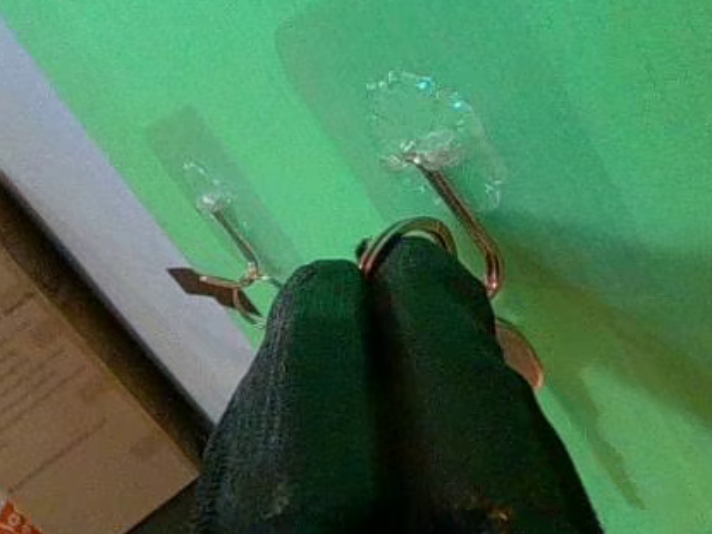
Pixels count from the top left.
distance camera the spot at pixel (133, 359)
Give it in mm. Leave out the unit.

744

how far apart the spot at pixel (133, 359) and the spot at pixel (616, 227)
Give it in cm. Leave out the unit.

71.9

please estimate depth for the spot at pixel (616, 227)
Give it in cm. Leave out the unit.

8.7

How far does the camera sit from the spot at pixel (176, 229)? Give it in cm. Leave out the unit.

23.3

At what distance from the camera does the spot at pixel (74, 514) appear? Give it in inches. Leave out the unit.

28.2

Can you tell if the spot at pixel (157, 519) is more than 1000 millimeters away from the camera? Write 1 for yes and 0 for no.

0

